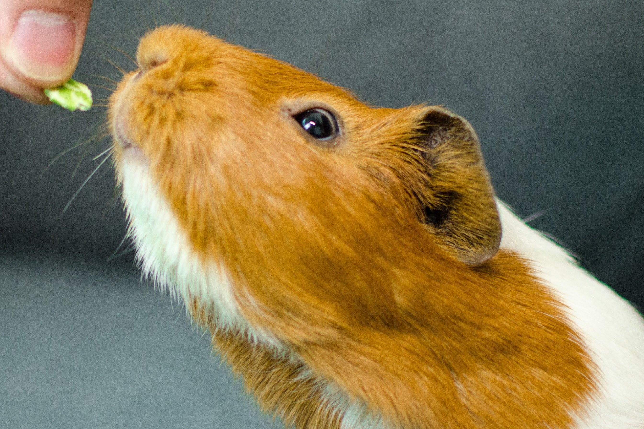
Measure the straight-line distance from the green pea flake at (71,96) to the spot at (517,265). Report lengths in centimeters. approx 10.7 centimetres
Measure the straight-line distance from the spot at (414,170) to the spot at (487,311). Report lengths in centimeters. approx 3.4 centimetres
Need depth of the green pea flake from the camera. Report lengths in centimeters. Looks like 28.6 centimetres.
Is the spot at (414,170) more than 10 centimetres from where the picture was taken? yep
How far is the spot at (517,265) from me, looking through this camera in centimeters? 27.8 centimetres from the camera.
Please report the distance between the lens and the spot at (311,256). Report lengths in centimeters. It's about 25.3 centimetres away.
